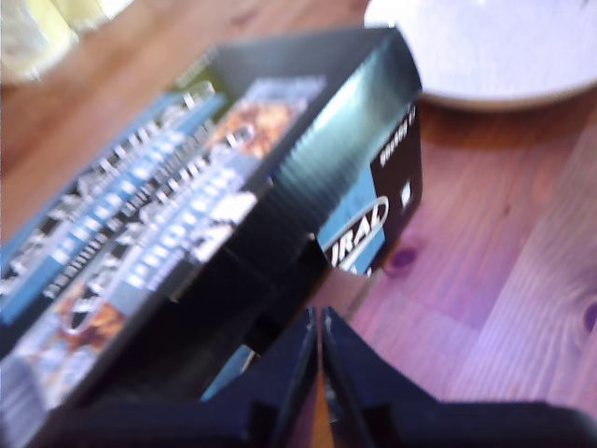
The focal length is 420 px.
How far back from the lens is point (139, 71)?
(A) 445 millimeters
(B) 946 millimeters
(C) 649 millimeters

A

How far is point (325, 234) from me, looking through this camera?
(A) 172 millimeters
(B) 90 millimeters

A

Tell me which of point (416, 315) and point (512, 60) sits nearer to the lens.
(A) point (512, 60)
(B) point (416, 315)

B

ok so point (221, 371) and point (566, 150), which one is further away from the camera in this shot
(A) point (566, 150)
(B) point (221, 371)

A

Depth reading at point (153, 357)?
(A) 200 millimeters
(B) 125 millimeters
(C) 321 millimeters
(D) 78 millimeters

B

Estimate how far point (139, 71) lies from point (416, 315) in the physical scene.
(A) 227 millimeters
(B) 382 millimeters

B

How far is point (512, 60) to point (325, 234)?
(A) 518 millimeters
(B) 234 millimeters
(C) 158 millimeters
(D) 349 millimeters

B

